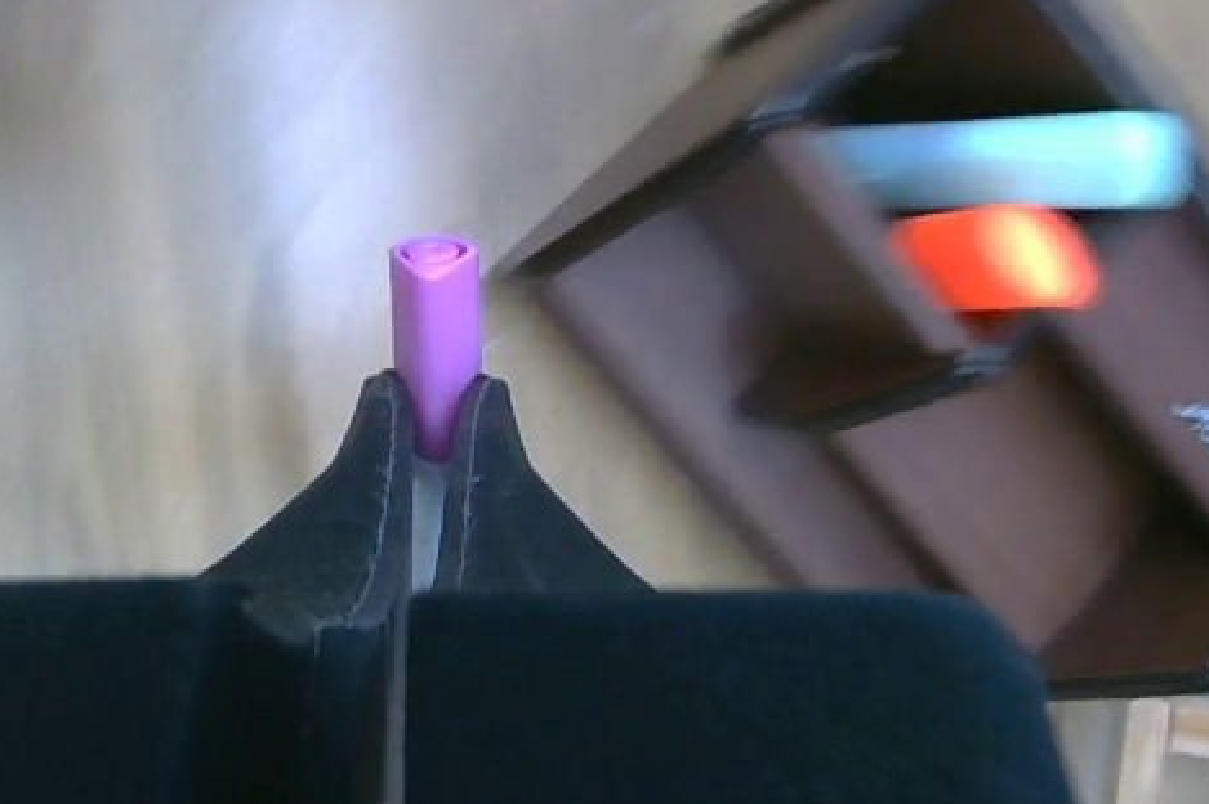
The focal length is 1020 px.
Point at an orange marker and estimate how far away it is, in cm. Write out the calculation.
Pixel: (991, 258)
Edges: (993, 207), (999, 310)
Size in pixels = √((999 − 993)² + (310 − 207)²) = 103 px
Actual size ≈ 2.3 cm
Depth = focal length × actual size ÷ size in pixels = 1020 × 2.3 ÷ 103 = 22.8 cm
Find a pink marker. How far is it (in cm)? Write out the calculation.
Pixel: (431, 266)
Edges: (396, 351), (481, 348)
Size in pixels = √((481 − 396)² + (351 − 348)²) = 85 px
Actual size ≈ 1.1 cm
Depth = focal length × actual size ÷ size in pixels = 1020 × 1.1 ÷ 85 = 13.2 cm
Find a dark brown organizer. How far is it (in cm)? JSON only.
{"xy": [1089, 472], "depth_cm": 29.1}
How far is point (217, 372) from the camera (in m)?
0.324
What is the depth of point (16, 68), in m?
0.319
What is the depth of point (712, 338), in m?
0.315
